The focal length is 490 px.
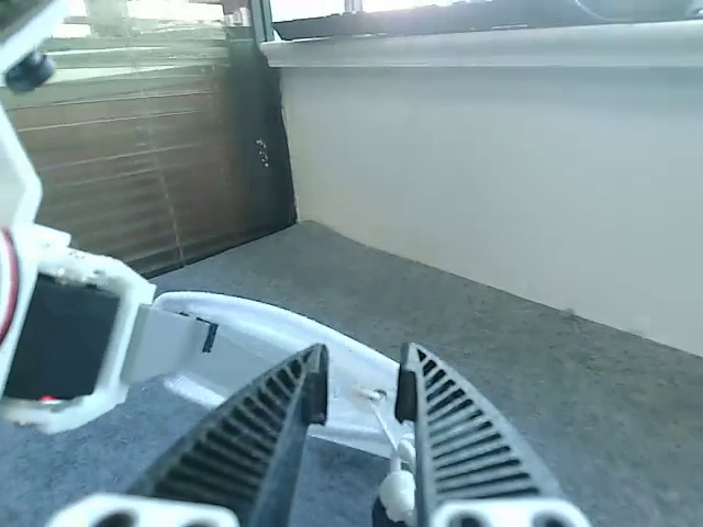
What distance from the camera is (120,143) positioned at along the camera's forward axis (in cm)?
64.8

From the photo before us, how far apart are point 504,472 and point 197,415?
384 millimetres

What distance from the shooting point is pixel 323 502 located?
334mm

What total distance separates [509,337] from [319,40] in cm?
40.8

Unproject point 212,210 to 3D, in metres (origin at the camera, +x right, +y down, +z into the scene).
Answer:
(-0.229, -0.081, 0.748)

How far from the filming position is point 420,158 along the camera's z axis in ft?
1.915

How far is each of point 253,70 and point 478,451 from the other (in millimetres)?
737

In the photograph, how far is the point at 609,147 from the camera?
42.6 cm

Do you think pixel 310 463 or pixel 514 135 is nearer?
pixel 310 463

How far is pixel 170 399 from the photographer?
17.41 inches

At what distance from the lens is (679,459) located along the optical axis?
34.2cm

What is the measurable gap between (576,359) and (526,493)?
40.3 cm

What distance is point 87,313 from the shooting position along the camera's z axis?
14.8 centimetres

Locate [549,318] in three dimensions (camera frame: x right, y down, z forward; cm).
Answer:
(18.8, 5.6, 50.3)

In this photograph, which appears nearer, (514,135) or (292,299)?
(514,135)

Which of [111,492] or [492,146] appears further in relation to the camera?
[492,146]

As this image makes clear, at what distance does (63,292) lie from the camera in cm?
14.1
